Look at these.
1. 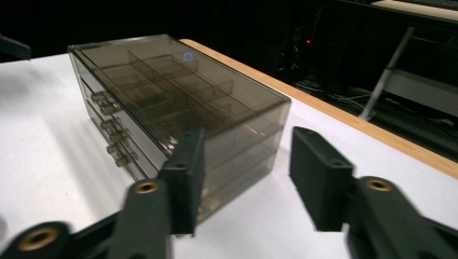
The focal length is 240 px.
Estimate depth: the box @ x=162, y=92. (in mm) 276 millimetres
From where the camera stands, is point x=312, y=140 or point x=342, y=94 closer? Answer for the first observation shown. point x=312, y=140
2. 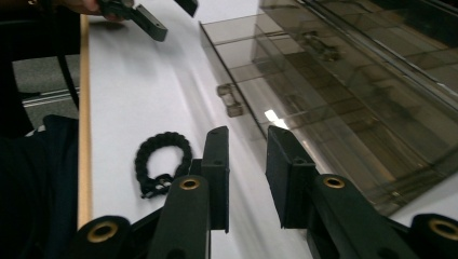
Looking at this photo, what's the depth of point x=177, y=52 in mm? 322 millimetres
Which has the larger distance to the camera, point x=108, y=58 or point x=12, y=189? point x=108, y=58
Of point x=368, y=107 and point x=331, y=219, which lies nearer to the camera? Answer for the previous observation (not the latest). point x=331, y=219
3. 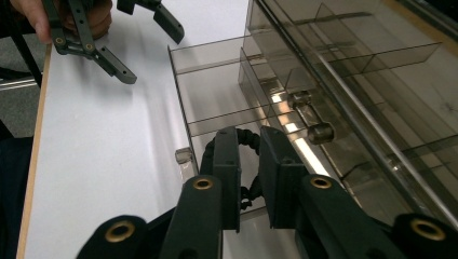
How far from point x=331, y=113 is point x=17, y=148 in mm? 333 millimetres
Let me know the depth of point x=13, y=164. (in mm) 261 millimetres
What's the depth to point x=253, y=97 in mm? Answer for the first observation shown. 261 millimetres
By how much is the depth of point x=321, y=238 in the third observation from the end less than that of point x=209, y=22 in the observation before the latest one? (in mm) 166 millimetres
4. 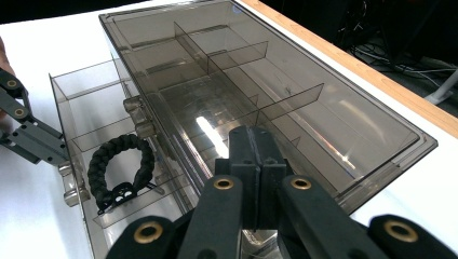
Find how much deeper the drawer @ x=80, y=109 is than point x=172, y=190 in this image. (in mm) 68 millimetres
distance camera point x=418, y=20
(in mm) 1232 millimetres
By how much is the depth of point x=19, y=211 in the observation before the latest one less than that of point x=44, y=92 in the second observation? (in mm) 951 millimetres
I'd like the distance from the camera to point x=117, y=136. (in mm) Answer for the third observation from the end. 221 millimetres
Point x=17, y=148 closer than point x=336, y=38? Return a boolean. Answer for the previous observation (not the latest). false
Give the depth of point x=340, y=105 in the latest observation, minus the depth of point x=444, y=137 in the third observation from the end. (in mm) 59 millimetres
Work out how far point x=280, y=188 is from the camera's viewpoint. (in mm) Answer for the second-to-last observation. 75 millimetres
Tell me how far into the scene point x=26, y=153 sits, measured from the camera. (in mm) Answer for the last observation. 168 millimetres
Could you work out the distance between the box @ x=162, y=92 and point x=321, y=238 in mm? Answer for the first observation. 229 millimetres
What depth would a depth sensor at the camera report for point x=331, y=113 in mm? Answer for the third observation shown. 122 millimetres
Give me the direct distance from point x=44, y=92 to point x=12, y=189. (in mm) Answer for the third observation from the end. 1220 millimetres
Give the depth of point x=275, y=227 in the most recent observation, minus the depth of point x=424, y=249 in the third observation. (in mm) 31 millimetres
